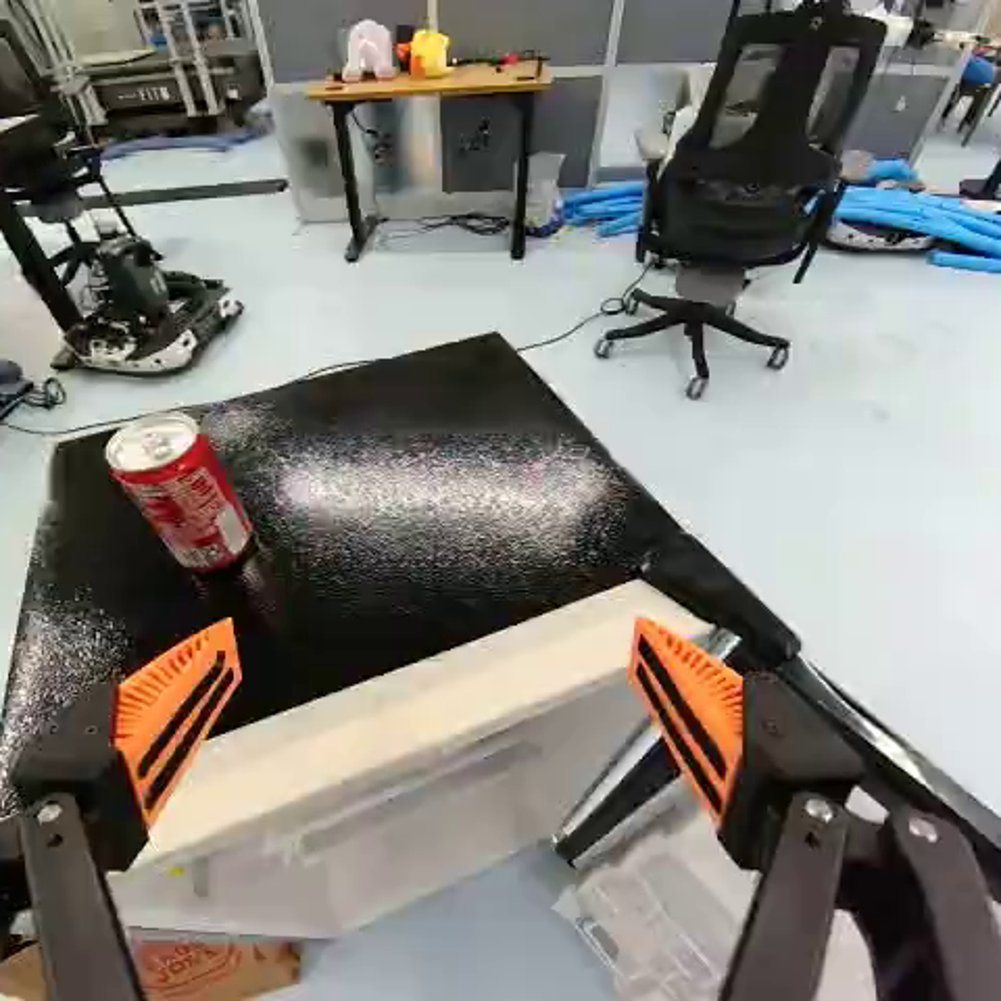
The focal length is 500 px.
Width across the red can, please. Roughly is fine.
59 mm
How far does the red can extend at its longest? Roughly is fine.
115 mm
Give me the depth of the red can. Roughly is fine.
298 mm
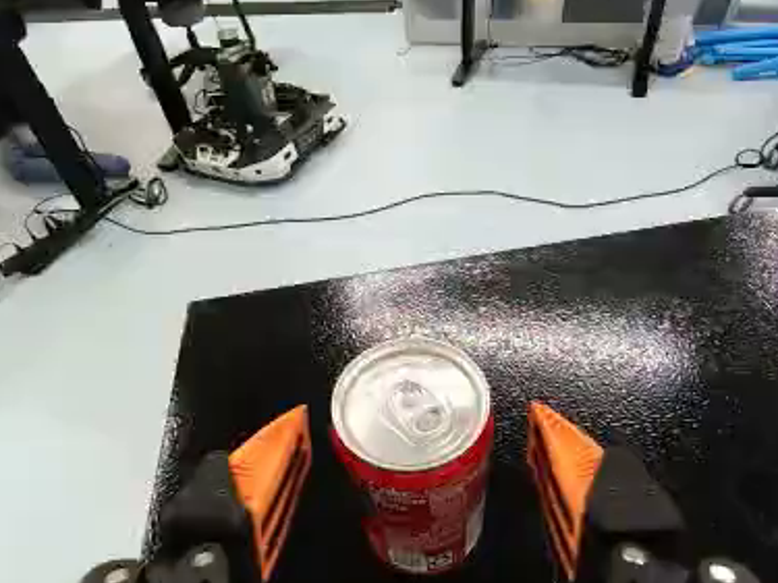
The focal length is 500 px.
Width across the can, please. Roughly is fine.
52 mm
Give me the depth of the can. Roughly is fine.
174 mm
